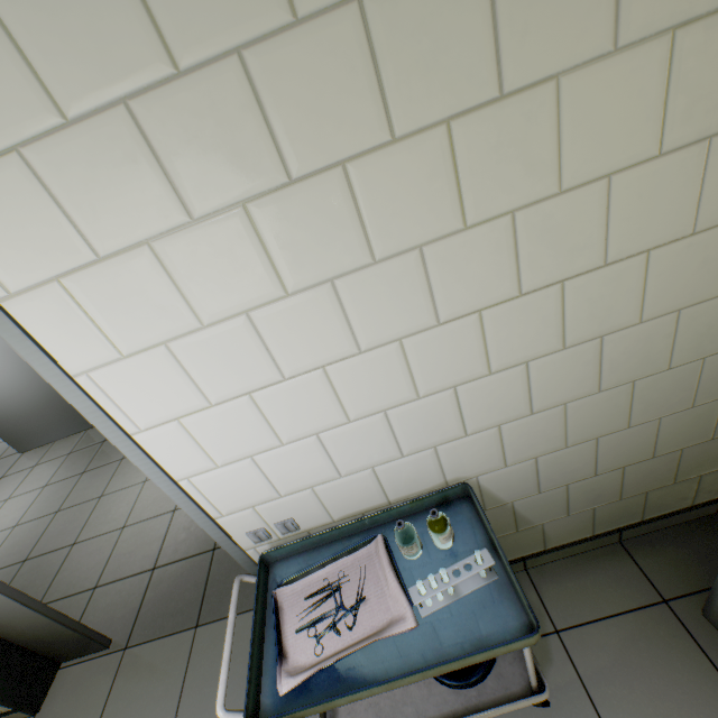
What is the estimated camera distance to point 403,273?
0.98m

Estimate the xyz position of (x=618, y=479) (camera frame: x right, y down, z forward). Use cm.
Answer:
(116, 54, 161)

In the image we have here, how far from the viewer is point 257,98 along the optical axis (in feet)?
2.43

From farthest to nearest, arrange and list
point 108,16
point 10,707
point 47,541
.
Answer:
point 47,541 > point 10,707 > point 108,16

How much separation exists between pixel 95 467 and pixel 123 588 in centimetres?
196

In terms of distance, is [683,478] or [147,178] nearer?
[147,178]

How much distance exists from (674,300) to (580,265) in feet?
1.26

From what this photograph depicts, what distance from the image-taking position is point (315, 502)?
4.74ft

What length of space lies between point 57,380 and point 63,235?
43 cm

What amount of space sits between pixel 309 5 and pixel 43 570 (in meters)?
4.32

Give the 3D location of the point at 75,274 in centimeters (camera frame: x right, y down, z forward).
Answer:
(-70, -21, 88)

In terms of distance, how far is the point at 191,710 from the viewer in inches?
74.9

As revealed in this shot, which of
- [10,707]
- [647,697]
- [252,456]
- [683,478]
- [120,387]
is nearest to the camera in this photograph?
[120,387]

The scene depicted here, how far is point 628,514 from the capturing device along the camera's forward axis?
178 cm

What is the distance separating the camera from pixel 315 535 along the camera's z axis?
4.82 feet

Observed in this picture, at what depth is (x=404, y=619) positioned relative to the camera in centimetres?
115

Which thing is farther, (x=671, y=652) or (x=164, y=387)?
(x=671, y=652)

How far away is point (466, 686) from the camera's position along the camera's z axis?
4.37 feet

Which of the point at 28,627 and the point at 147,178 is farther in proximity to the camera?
the point at 28,627

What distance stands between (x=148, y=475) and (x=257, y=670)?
0.74 m

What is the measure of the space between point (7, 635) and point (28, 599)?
0.38 metres

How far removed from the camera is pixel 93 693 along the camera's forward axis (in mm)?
2133

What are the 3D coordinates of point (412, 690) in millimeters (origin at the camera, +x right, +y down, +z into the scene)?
(221, 1374, 1488)
